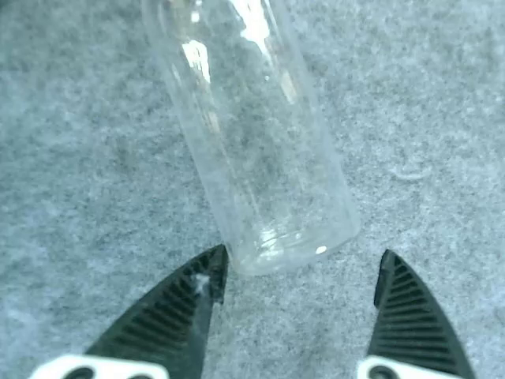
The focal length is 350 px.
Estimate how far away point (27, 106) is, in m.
0.114
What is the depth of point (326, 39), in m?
0.137
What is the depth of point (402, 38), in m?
0.144
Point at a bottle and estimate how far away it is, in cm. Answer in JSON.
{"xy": [235, 74], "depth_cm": 12.9}
